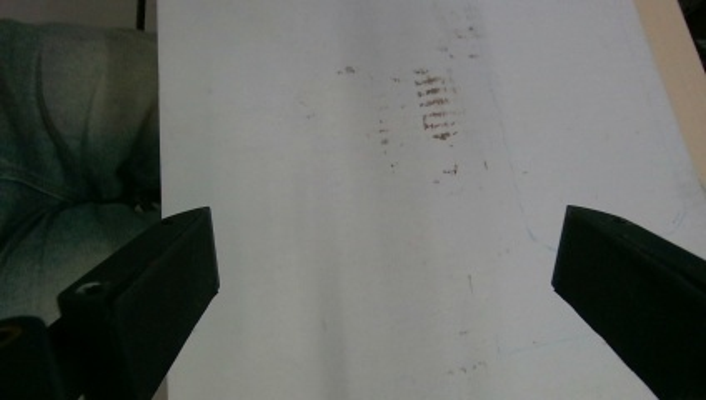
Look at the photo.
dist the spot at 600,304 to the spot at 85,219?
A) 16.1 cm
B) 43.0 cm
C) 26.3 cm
B
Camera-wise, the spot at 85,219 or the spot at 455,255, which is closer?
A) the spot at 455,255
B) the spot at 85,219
A
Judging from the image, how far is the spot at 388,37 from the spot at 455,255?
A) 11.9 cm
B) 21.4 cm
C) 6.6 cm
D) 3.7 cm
B
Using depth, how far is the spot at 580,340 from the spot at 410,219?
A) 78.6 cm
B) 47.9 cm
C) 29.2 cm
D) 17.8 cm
D
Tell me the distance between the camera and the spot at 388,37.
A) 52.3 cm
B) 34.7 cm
B
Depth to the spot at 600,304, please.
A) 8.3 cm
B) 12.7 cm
A
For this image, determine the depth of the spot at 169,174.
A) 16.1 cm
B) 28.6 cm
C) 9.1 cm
B
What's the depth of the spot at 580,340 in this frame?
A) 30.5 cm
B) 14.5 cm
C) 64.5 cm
A
